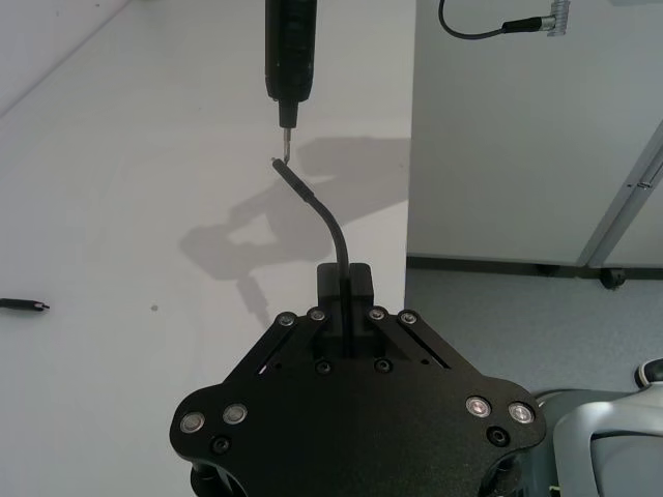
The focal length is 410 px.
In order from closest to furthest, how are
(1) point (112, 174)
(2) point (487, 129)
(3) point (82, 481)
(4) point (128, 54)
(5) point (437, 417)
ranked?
(5) point (437, 417) → (3) point (82, 481) → (1) point (112, 174) → (4) point (128, 54) → (2) point (487, 129)

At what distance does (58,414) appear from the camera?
0.260 meters

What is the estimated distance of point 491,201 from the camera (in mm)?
1030

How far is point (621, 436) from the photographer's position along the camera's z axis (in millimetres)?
699

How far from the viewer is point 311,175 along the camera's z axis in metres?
0.387

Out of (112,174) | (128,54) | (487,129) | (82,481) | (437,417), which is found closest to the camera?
(437,417)

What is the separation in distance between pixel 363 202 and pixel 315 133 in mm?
115

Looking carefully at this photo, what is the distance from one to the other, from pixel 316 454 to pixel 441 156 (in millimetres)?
936

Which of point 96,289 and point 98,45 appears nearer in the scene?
point 96,289

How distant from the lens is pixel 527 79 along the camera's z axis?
2.581ft

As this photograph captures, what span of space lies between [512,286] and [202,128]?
105.4 centimetres

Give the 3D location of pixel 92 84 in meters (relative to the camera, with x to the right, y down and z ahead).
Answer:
(-0.312, -0.218, 0.530)

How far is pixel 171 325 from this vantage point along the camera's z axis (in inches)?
11.62

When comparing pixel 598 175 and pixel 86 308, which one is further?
pixel 598 175

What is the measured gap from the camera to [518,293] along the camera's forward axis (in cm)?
119.6

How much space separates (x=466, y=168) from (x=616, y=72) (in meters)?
0.329

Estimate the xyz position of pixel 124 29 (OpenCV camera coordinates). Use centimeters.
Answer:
(-32.9, -35.3, 64.5)

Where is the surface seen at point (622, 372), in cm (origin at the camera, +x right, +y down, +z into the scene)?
(74.9, 31.4, 103.6)

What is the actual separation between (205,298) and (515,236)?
1.003 metres

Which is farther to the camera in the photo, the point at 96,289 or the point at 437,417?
the point at 96,289

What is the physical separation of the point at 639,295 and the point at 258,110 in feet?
4.062

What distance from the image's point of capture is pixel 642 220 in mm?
1013

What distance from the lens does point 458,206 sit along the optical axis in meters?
1.057
